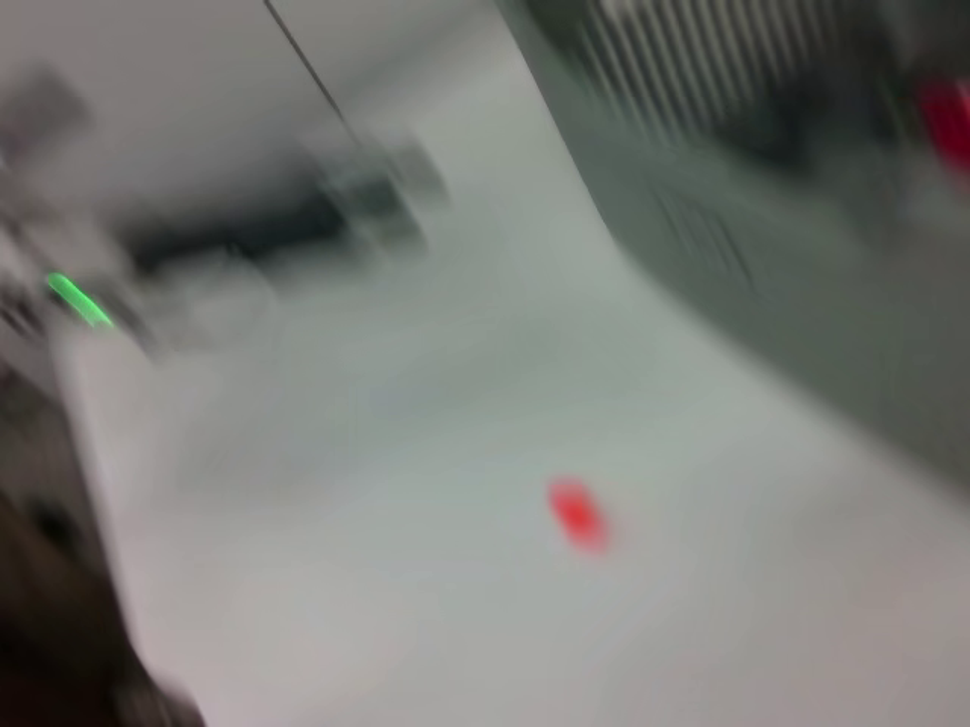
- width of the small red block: 0.02 meters.
